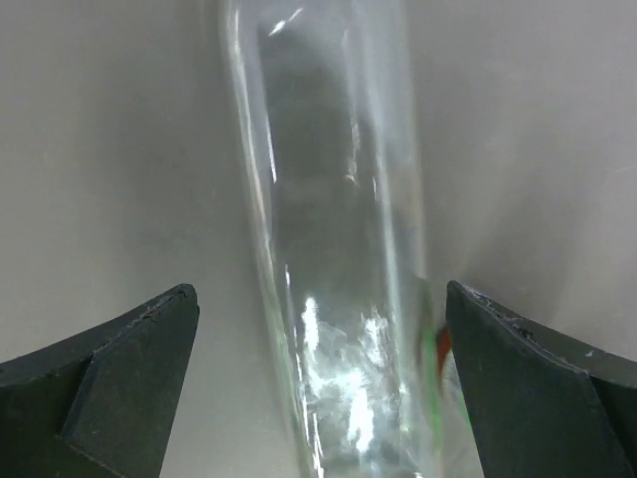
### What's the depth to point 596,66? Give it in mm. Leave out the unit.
188

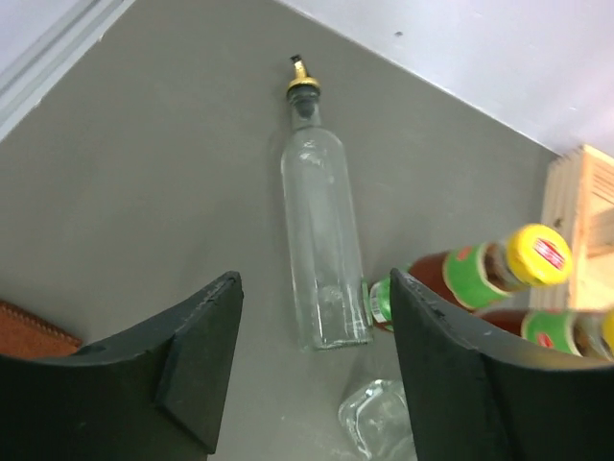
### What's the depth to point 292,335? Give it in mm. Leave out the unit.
333

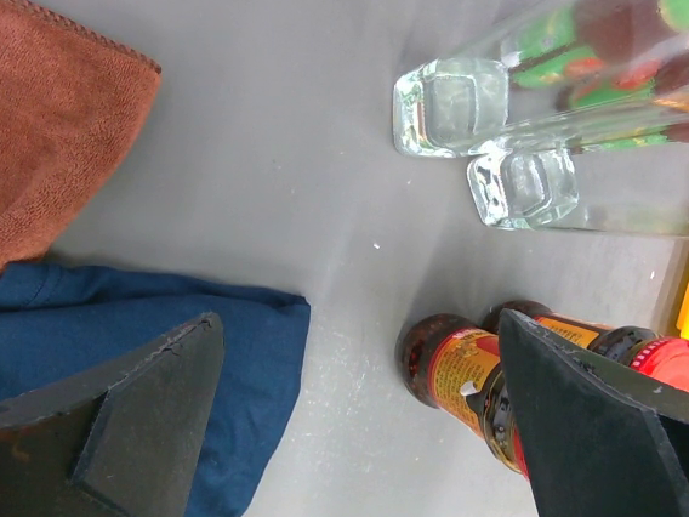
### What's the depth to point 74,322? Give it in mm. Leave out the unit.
231

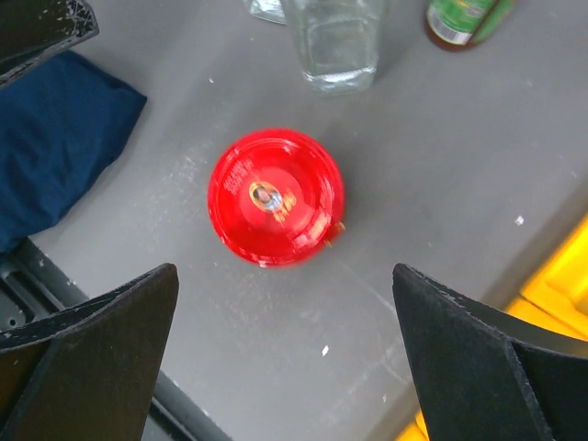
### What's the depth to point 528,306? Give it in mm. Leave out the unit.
247

